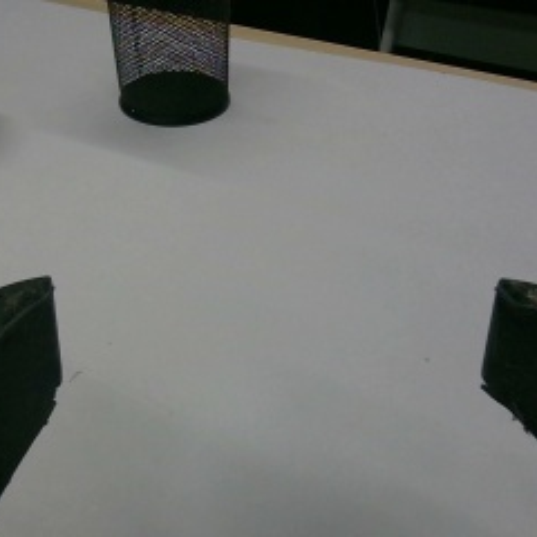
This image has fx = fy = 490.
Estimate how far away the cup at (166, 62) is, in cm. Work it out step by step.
True span ≈ 7.4 cm
Edge pixels: (117, 62), (227, 62)
Span in the image = 227 - 117 = 110 px
Distance = focal length * true span / span in the image = 490 * 7.4 / 110 = 33.0 cm
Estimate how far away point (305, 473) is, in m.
0.167
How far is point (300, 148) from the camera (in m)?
0.323
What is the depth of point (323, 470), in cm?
16.8
